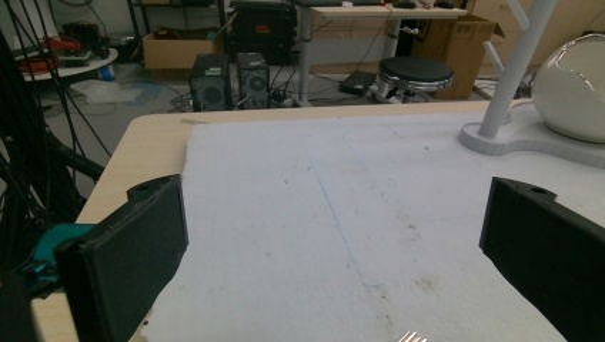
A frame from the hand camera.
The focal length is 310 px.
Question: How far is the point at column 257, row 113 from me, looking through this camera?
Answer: 47.1 centimetres.

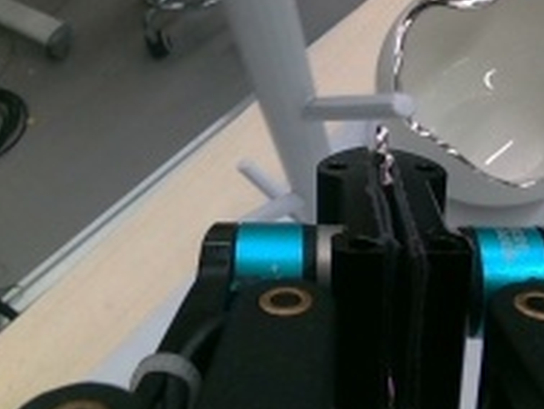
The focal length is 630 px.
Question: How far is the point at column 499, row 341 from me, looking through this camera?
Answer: 6.8 centimetres.

